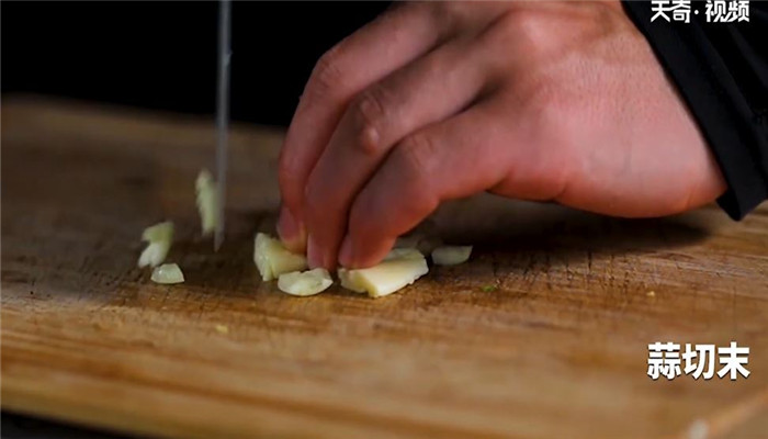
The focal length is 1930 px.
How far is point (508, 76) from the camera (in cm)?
58.8
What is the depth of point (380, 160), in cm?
58.0
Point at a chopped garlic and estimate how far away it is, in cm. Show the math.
Position in the image: (386, 273)
Edges: (341, 285), (426, 261)
Apparent span = √((426 − 341)² + (285 − 261)²) = 88 px
Actual span ≈ 2.7 cm
Distance from the camera = focal length × actual span ÷ apparent span = 1930 × 2.7 ÷ 88 = 59.2 cm
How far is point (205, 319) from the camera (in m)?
0.571
